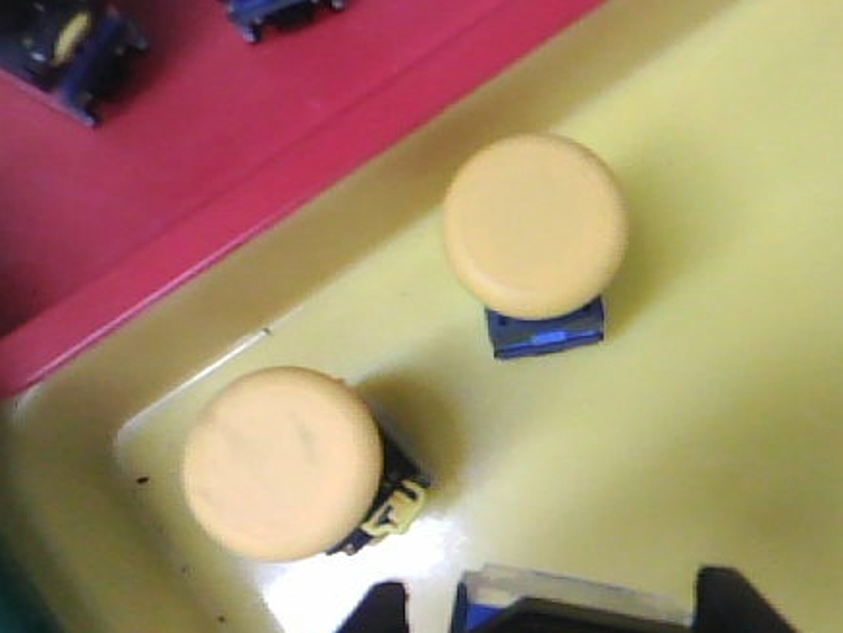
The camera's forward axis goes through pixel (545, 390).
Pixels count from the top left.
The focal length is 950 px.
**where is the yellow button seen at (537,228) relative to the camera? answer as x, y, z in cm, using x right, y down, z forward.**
[-0.2, -3.2, 19.0]

